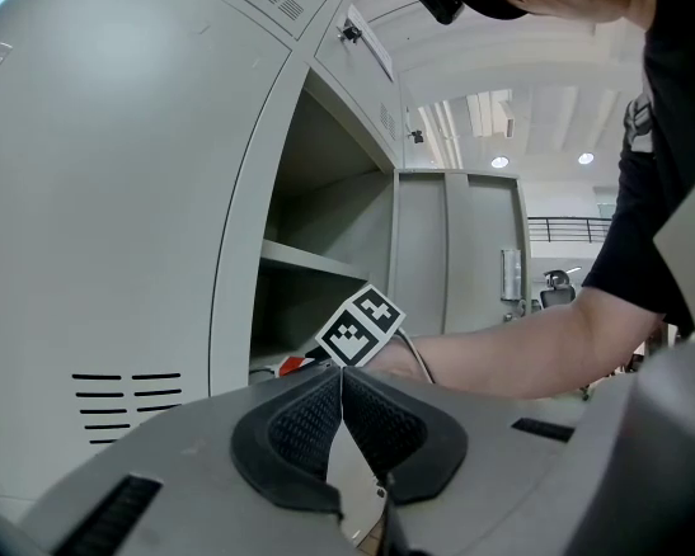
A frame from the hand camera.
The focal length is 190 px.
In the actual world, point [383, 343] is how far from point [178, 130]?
Straight line: 246 mm.

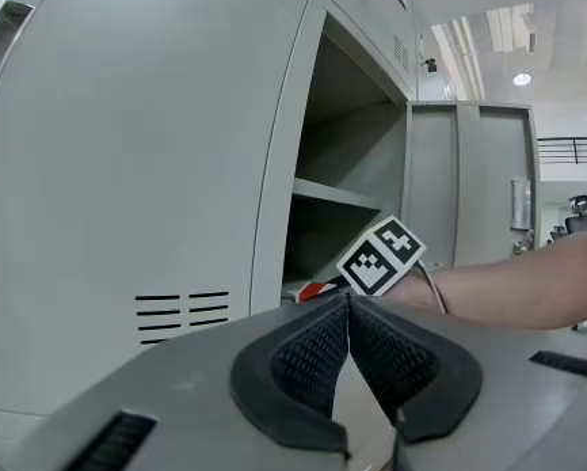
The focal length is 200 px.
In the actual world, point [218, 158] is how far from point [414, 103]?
Straight line: 382 mm.

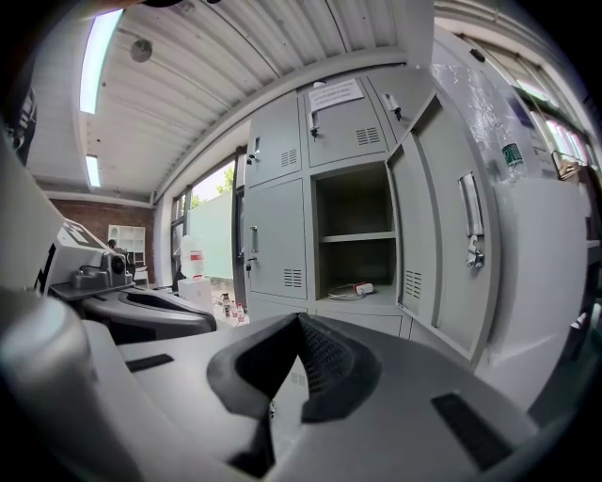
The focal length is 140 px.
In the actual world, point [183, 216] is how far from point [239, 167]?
Straight line: 1856 mm.

